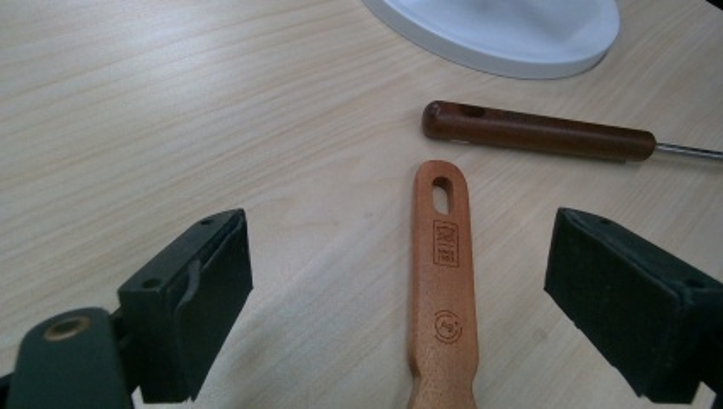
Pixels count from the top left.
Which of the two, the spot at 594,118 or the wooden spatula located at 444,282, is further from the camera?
spot at 594,118
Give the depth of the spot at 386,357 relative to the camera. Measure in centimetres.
13.5
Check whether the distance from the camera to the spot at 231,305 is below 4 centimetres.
no
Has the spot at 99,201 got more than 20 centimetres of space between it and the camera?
no
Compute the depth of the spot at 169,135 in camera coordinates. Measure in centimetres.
16.6
